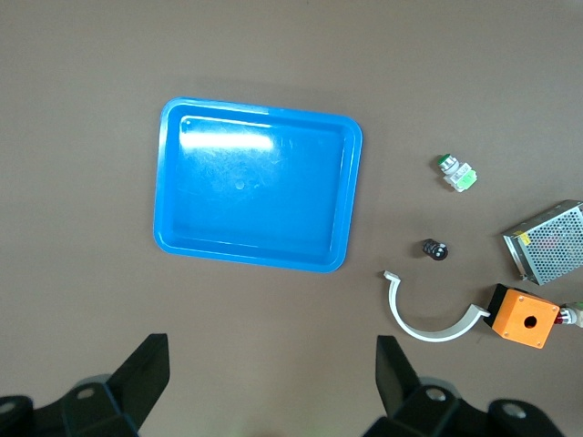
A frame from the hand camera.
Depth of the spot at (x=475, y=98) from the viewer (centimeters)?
Approximately 58.7 centimeters.
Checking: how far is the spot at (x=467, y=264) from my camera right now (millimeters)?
Approximately 629 millimeters.
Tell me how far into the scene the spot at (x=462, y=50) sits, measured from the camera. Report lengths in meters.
Approximately 0.577 meters.
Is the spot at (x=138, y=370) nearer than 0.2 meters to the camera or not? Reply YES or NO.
YES.
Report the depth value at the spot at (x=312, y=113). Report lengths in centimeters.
Approximately 56.8 centimeters.
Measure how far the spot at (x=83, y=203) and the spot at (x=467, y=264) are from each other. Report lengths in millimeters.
Approximately 696 millimeters.
